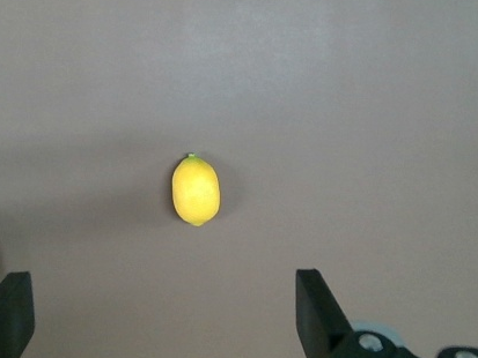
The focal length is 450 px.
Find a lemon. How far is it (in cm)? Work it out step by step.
Position in the image: (196, 189)
Opposite edges: (196, 156), (196, 225)
Apparent span = 225 − 156 = 69 px
Real span ≈ 8.7 cm
Depth = focal length × real span / apparent span = 450 × 8.7 / 69 = 56.7 cm
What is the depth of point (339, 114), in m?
0.61
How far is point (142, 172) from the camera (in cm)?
60.6
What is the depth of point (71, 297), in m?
0.61
